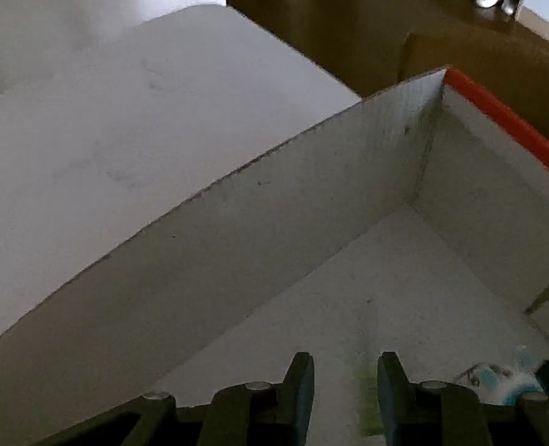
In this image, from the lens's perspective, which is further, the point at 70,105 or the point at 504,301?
the point at 70,105

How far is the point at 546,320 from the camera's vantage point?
0.211m

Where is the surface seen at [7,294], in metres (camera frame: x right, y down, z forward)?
(-0.179, 0.043, 0.272)

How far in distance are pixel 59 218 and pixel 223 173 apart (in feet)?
0.391

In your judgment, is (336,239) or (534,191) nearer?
(534,191)

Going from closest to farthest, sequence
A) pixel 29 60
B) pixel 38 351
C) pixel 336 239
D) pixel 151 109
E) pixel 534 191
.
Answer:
1. pixel 38 351
2. pixel 534 191
3. pixel 336 239
4. pixel 151 109
5. pixel 29 60

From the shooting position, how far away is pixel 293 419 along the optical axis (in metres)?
0.093

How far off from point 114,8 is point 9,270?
927 millimetres

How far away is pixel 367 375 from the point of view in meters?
0.227

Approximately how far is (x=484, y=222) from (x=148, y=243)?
16.4 cm

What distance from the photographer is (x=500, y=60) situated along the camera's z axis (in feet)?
1.119

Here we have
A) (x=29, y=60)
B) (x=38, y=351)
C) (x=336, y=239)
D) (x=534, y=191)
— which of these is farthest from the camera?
(x=29, y=60)

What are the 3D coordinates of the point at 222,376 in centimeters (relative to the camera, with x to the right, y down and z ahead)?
(-2.8, 7.8, 23.0)

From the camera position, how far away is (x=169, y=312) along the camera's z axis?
19.7 cm

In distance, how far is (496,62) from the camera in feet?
1.123

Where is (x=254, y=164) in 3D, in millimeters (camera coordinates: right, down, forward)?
(-8, -21, 170)

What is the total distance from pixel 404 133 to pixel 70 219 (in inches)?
8.71

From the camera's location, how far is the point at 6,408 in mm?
156

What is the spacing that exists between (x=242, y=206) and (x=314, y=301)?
0.292 ft

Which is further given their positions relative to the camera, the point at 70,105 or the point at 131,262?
the point at 70,105

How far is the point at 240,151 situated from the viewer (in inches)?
12.58

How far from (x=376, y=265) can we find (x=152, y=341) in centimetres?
12.9

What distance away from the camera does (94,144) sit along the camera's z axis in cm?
33.5
